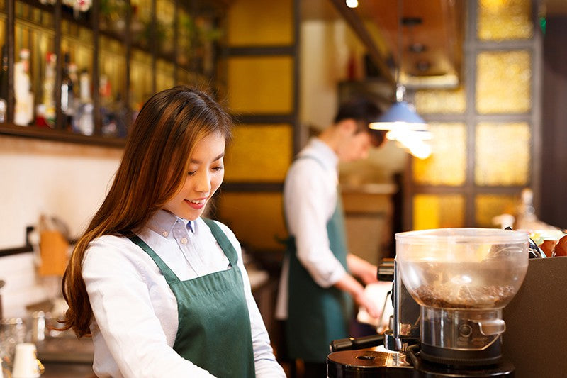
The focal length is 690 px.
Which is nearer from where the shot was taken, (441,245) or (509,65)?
(441,245)

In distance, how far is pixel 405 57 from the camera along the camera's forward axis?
471 centimetres

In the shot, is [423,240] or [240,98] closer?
[423,240]

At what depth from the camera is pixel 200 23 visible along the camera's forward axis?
4.84m

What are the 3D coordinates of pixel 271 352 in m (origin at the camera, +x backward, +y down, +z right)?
(-1.80, 0.43, -0.03)

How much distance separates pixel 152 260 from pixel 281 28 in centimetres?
401

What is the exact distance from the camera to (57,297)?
10.4ft

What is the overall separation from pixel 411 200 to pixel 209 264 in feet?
14.3

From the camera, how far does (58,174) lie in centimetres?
329

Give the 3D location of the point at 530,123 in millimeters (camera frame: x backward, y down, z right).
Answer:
(-5594, -529, 2002)

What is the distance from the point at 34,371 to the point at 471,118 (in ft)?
14.6

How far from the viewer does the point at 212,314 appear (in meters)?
1.55

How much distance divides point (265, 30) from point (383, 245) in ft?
8.03

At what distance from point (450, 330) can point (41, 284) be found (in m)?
2.36

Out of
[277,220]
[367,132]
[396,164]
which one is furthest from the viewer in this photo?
[396,164]

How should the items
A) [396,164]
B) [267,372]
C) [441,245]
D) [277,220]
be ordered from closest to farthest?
[441,245] < [267,372] < [277,220] < [396,164]

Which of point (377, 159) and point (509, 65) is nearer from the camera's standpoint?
point (509, 65)

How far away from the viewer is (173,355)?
131cm

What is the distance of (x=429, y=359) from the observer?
122 centimetres

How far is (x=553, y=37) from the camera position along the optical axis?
256 inches

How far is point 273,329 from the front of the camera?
15.5 feet

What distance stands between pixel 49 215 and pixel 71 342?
30.2 inches

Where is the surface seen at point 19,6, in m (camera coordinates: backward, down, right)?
(-2.76, -0.73, -1.06)
